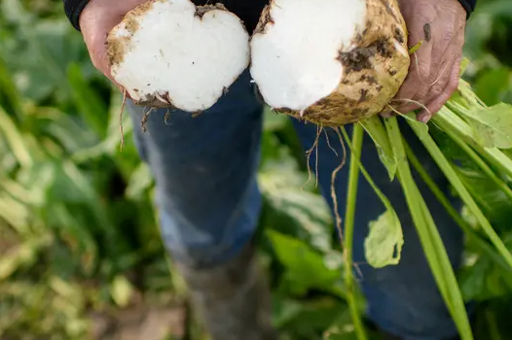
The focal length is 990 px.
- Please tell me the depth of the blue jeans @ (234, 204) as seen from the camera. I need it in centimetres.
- 123 centimetres
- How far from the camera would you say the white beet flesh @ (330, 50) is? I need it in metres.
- 0.92 metres
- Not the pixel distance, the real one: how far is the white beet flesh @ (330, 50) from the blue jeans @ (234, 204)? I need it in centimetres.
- 36 centimetres
